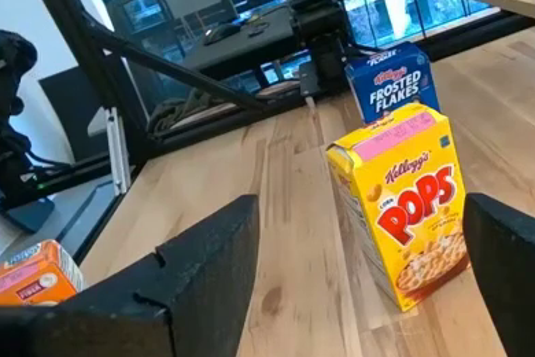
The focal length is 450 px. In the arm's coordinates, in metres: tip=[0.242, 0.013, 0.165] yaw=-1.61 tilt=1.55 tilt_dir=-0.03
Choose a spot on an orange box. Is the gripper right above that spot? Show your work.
Orange box: at (37, 279)
Where the gripper would land: below the image
Gap right in the image ≈ -0.224 m
Gap up in the image ≈ 0.128 m
Image right, in the arm's axes = (cos(yaw), sin(yaw)) = (cos(-1.61), sin(-1.61)) = (-0.039, -0.999)
Image up, in the arm's axes = (-sin(yaw), cos(yaw)) = (0.999, -0.039)
Move = gap right · image right + gap up · image up = -0.224 · (-0.039, -0.999) + 0.128 · (0.999, -0.039) = (0.137, 0.219) m
Target = tip + move = (0.242, 0.013) + (0.137, 0.219) = (0.379, 0.232) m
Distance to move = √(0.137² + 0.219²) = 0.258 m
Lined up (within 0.02 m)? 0.258 ≥ 0.02, so no
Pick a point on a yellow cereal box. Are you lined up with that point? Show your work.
Yellow cereal box: at (397, 177)
Where the gripper would land: below the image
Gap right in the image ≈ 0.009 m
Gap up in the image ≈ 0.151 m
Image right, in the arm's axes = (cos(yaw), sin(yaw)) = (cos(-1.61), sin(-1.61)) = (-0.039, -0.999)
Image up, in the arm's axes = (-sin(yaw), cos(yaw)) = (0.999, -0.039)
Move = gap right · image right + gap up · image up = 0.009 · (-0.039, -0.999) + 0.151 · (0.999, -0.039) = (0.150, -0.015) m
Target = tip + move = (0.242, 0.013) + (0.150, -0.015) = (0.392, -0.002) m
Distance to move = √(0.150² + (-0.015)²) = 0.151 m
Lined up (within 0.02 m)? 0.151 ≥ 0.02, so no
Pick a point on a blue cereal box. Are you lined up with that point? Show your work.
Blue cereal box: at (388, 77)
Where the gripper would land: below the image
Gap right in the image ≈ 0.030 m
Gap up in the image ≈ 0.313 m
Image right, in the arm's axes = (cos(yaw), sin(yaw)) = (cos(-1.61), sin(-1.61)) = (-0.039, -0.999)
Image up, in the arm's axes = (-sin(yaw), cos(yaw)) = (0.999, -0.039)
Move = gap right · image right + gap up · image up = 0.030 · (-0.039, -0.999) + 0.313 · (0.999, -0.039) = (0.312, -0.042) m
Target = tip + move = (0.242, 0.013) + (0.312, -0.042) = (0.554, -0.029) m
Distance to move = √(0.312² + (-0.042)²) = 0.315 m
Lined up (within 0.02 m)? 0.315 ≥ 0.02, so no
